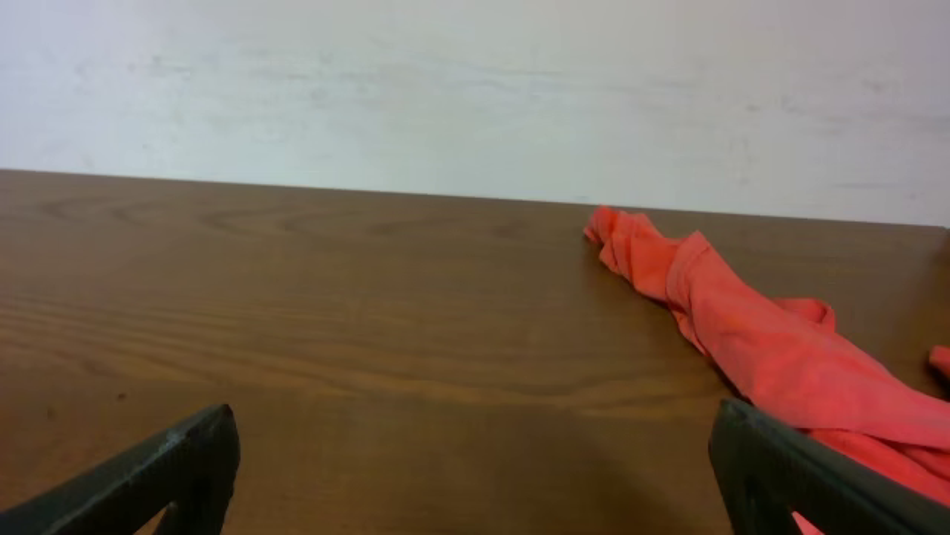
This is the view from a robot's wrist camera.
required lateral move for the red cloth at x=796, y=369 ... right
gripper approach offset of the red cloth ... 0.171 m
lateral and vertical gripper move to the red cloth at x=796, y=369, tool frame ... 0.200 m right and 0.109 m down
